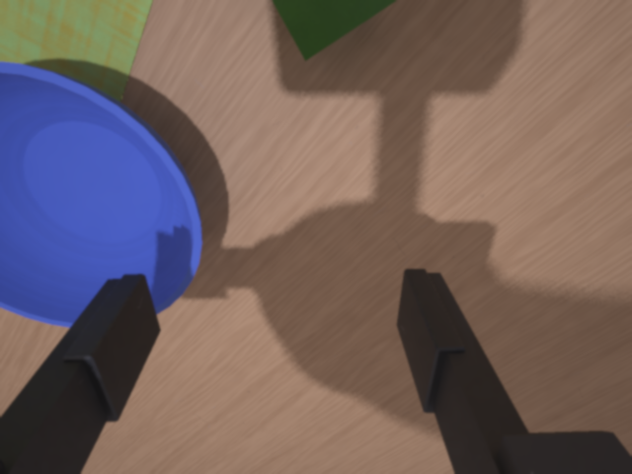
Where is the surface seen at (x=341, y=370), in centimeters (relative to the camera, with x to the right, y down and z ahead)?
(1.6, 8.3, 23.0)

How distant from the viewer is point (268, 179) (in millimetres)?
163

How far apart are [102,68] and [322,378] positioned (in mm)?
199

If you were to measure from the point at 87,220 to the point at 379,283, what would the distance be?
0.143 meters

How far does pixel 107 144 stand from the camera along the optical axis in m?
0.148

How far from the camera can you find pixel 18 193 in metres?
0.155

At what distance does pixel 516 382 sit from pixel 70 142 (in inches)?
11.06

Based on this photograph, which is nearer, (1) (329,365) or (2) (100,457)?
(1) (329,365)

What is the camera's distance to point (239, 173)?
0.161m

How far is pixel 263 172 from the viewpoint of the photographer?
16.1cm

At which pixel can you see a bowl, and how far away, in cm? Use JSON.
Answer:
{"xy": [86, 198], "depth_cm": 16.0}

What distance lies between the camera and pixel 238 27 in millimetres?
132

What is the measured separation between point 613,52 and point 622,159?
48 mm

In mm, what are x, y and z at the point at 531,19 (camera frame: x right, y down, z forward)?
(78, -79, 133)

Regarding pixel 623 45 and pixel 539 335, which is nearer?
pixel 623 45

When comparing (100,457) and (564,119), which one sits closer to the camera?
(564,119)

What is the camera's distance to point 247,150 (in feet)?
0.511

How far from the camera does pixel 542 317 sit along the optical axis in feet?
0.693
